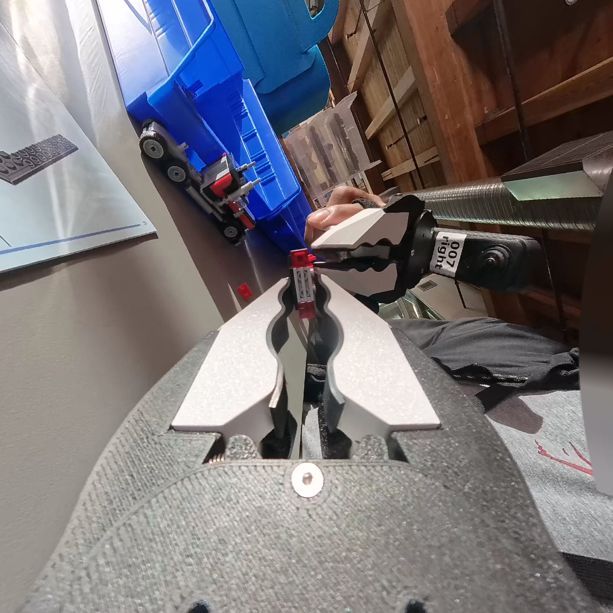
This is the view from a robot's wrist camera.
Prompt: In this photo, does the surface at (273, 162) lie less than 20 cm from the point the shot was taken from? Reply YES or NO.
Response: NO

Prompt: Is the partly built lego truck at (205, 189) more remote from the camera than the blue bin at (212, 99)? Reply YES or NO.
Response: NO

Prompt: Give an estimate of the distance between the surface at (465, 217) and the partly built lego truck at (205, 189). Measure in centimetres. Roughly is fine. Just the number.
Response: 361

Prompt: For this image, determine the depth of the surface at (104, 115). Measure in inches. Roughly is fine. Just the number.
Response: 8

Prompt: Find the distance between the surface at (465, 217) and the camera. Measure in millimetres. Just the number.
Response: 3095

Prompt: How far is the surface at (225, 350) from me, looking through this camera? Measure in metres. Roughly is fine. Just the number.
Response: 0.09

